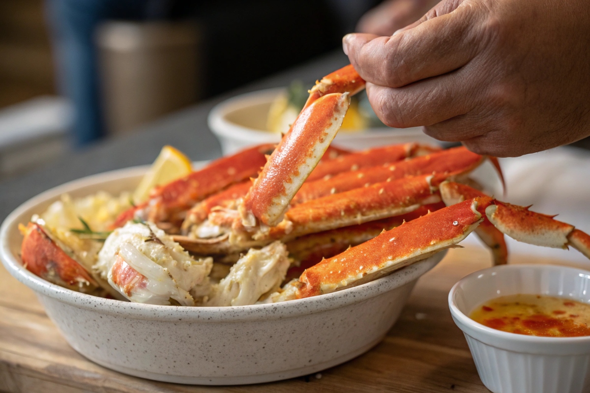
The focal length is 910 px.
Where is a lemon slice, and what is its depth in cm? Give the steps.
Location: (162, 172)
Opposite edges: (133, 198), (183, 154)
Apparent size = sqrt((183 - 133)^2 + (198 - 154)^2) = 67 px
Real size: about 4.8 cm
Distance from the camera = focal length * real size / apparent size = 910 * 4.8 / 67 = 65.2 cm
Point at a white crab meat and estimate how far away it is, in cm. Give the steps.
Location: (153, 267)
Opposite edges: (103, 247), (209, 290)
Apparent size = sqrt((209 - 103)^2 + (290 - 247)^2) = 114 px
Real size: about 6.4 cm
Distance from the camera = focal length * real size / apparent size = 910 * 6.4 / 114 = 51.1 cm
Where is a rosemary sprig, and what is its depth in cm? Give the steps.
Location: (89, 232)
Opposite edges: (71, 228), (107, 237)
Apparent size = sqrt((107 - 71)^2 + (237 - 228)^2) = 37 px
Real size: about 2.4 cm
Distance from the camera = focal length * real size / apparent size = 910 * 2.4 / 37 = 59.0 cm
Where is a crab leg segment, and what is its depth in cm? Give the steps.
Location: (392, 249)
Opposite edges: (295, 295), (487, 198)
Apparent size = sqrt((487 - 295)^2 + (295 - 198)^2) = 215 px
Real size: about 11.9 cm
Distance from the camera = focal length * real size / apparent size = 910 * 11.9 / 215 = 50.4 cm
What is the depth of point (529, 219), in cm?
50.3
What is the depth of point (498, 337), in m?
0.471
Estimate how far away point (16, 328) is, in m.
0.576
